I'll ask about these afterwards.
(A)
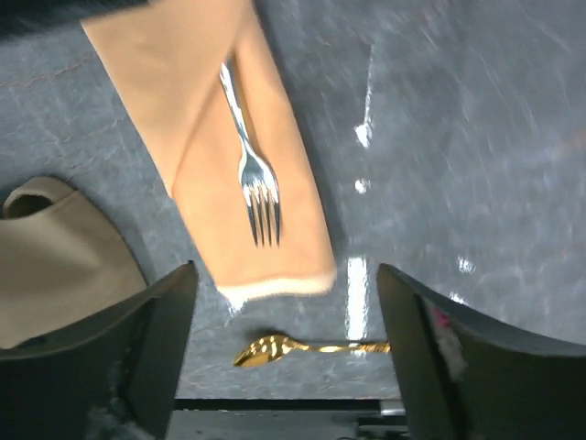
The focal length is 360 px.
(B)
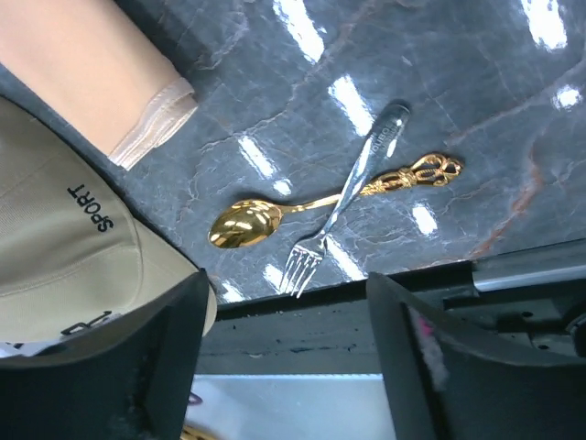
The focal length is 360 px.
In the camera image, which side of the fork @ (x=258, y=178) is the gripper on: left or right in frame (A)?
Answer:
right
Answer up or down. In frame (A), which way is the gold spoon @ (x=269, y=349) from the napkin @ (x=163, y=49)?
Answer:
down
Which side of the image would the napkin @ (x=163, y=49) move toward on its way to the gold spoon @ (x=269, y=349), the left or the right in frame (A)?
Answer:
right
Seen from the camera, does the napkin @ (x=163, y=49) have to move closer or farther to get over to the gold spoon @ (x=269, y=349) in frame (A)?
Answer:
farther
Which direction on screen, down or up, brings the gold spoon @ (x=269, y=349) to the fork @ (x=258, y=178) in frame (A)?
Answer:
up
